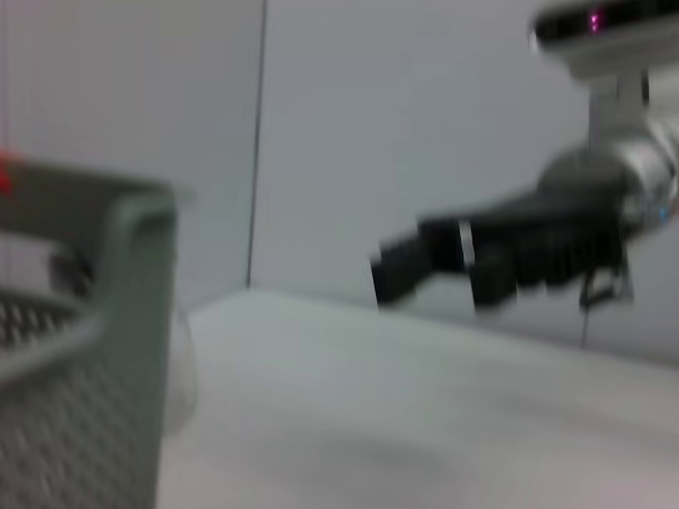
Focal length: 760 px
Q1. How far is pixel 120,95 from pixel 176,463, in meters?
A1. ~0.326 m

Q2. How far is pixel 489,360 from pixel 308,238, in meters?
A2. ~0.267 m

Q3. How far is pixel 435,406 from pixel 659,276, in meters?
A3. ~0.326 m

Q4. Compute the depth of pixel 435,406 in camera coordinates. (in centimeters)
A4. ~62.6 cm

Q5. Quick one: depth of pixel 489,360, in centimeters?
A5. ~75.1 cm

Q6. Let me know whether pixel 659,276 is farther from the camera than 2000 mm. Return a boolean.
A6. false

